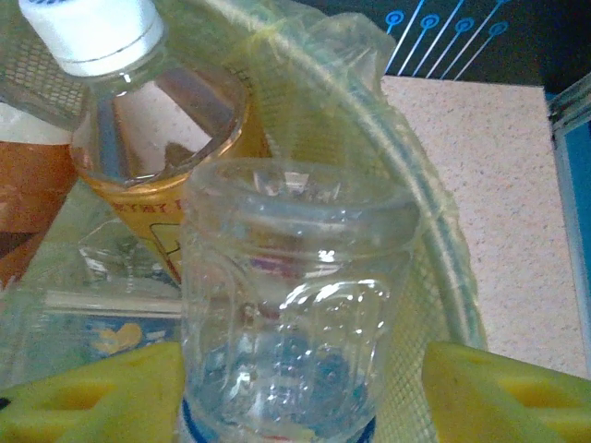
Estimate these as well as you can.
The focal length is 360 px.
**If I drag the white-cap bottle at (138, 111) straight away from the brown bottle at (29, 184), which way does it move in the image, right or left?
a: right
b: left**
a

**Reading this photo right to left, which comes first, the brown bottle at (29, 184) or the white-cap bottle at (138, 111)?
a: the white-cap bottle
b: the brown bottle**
a

